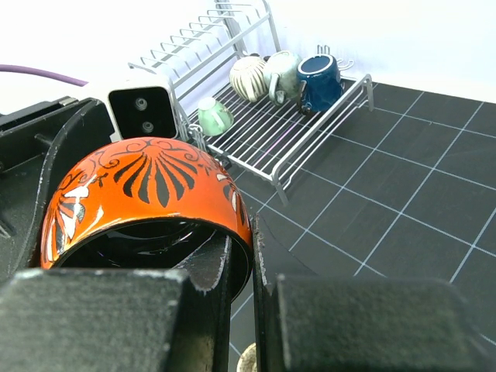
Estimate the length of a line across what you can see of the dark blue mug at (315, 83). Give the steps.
Actual size ≈ 8.4 cm
Opposite edges: (300, 86), (340, 79)
Size in the image = √((340 - 300)² + (86 - 79)²) = 41 px
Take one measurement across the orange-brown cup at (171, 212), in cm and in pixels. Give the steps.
Actual size ≈ 7.4 cm
Opposite edges: (53, 195), (249, 224)
Size in the image = √((249 - 53)² + (224 - 195)²) = 198 px
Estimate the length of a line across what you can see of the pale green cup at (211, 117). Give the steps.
Actual size ≈ 8.5 cm
Opposite edges: (198, 104), (225, 131)
Size in the image = √((225 - 198)² + (131 - 104)²) = 38 px
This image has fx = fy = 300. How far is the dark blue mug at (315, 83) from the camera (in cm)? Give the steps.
Depth = focal length × actual size / size in the image = 300 × 8.4 / 41 = 61.5 cm
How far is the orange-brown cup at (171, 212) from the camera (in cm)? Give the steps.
Depth = focal length × actual size / size in the image = 300 × 7.4 / 198 = 11.2 cm
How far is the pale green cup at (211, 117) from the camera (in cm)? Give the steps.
Depth = focal length × actual size / size in the image = 300 × 8.5 / 38 = 67.1 cm
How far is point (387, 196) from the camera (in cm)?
51.3
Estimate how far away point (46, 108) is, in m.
0.17
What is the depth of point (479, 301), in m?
0.38
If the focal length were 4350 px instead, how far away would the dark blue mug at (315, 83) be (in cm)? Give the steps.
Depth = focal length × actual size / size in the image = 4350 × 8.4 / 41 = 891.2 cm
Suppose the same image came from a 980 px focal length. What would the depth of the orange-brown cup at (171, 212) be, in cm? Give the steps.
Depth = focal length × actual size / size in the image = 980 × 7.4 / 198 = 36.6 cm
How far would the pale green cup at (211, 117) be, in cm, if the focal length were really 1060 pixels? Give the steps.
Depth = focal length × actual size / size in the image = 1060 × 8.5 / 38 = 237.1 cm
